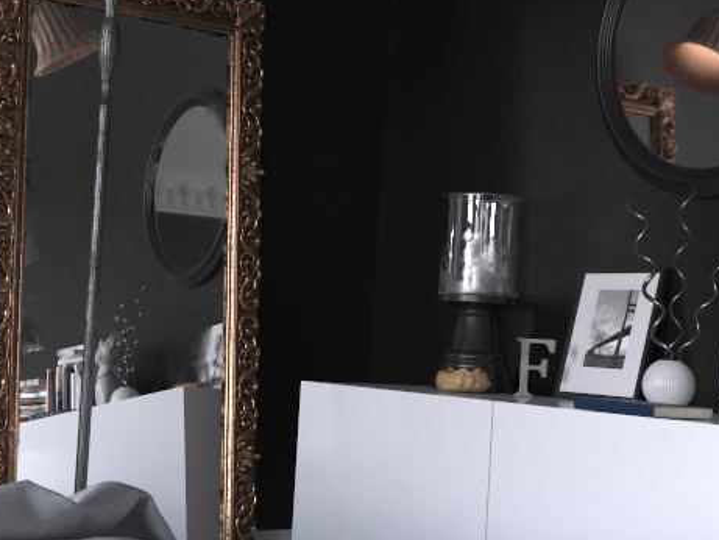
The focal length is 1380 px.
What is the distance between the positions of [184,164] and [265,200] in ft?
1.28

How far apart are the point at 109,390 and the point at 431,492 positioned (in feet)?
3.92

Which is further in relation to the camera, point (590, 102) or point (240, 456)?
point (240, 456)

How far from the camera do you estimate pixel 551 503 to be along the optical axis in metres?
3.43

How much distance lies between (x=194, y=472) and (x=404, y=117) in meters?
1.54

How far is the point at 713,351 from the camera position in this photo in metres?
3.89

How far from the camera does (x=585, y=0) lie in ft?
14.5

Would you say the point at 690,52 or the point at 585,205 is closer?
the point at 690,52

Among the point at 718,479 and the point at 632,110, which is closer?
the point at 718,479

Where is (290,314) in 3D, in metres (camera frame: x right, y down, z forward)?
(-0.25, 0.16, 5.00)

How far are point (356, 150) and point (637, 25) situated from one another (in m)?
1.33

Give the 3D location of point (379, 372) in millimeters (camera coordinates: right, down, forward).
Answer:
(75, 381, 5149)

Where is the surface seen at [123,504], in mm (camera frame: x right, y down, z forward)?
(-370, 369, 2159)

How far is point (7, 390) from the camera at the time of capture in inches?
166

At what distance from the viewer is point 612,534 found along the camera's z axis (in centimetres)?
325

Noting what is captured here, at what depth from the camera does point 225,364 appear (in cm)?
467

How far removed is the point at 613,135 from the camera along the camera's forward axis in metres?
4.20

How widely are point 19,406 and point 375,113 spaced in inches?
70.7

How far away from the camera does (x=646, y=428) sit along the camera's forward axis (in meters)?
3.19

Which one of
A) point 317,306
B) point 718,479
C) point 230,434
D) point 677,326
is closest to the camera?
point 718,479

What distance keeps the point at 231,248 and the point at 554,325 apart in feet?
3.71

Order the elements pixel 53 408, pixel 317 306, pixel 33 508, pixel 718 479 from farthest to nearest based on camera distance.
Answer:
pixel 317 306
pixel 53 408
pixel 718 479
pixel 33 508

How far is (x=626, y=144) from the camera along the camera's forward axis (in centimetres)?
414
